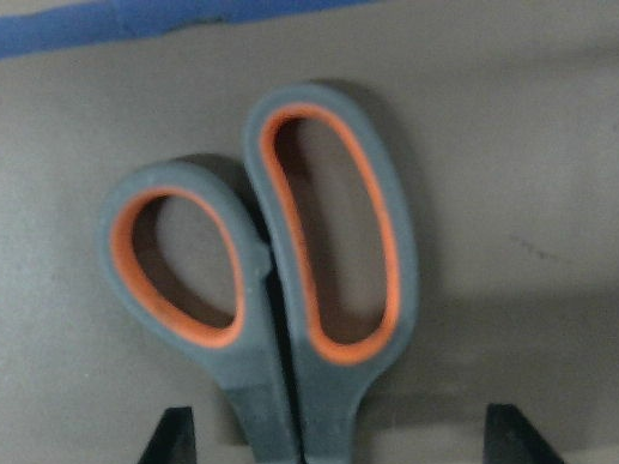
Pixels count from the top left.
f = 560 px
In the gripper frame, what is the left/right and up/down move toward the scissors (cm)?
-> left: 1.2 cm, then down: 0.5 cm
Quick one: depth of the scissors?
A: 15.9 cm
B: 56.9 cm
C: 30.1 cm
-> A: 15.9 cm
